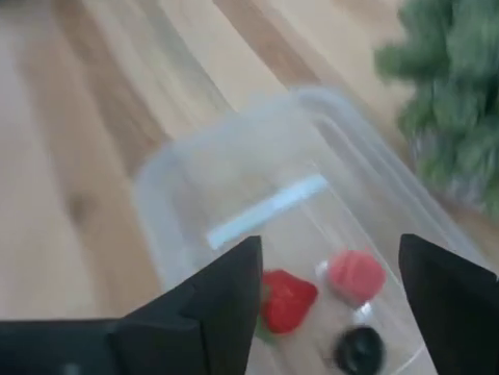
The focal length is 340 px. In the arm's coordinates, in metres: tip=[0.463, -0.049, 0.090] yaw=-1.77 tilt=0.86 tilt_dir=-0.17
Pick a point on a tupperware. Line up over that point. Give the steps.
Tupperware: pixel (278, 178)
Going straight down, the gripper lands at: (323, 301)
Error right in the picture ~ -0.028 m
Error up in the picture ~ 0.080 m
Picture right, in the arm's axes = (cos(yaw), sin(yaw)) = (cos(-1.77), sin(-1.77)) = (-0.198, -0.980)
Picture up, in the arm's axes = (-sin(yaw), cos(yaw)) = (0.980, -0.198)
Move = error right * picture right + error up * picture up = -0.028 * (-0.198, -0.980) + 0.080 * (0.980, -0.198) = (0.084, 0.012) m
New position = tip + move = (0.463, -0.049) + (0.084, 0.012) = (0.547, -0.037) m
Length of the move = sqrt(0.084**2 + 0.012**2) = 0.085 m
Lined up before moving (within 0.02 m)? 0.085 >= 0.02, so no
